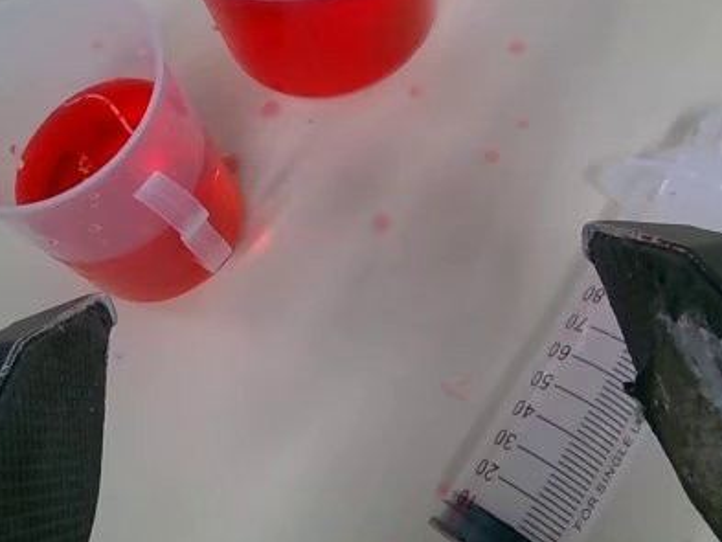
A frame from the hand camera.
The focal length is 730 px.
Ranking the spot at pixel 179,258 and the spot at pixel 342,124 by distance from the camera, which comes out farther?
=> Farther: the spot at pixel 342,124
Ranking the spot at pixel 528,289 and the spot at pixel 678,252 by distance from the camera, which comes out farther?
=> Farther: the spot at pixel 528,289
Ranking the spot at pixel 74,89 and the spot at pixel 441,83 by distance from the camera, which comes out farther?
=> Farther: the spot at pixel 441,83
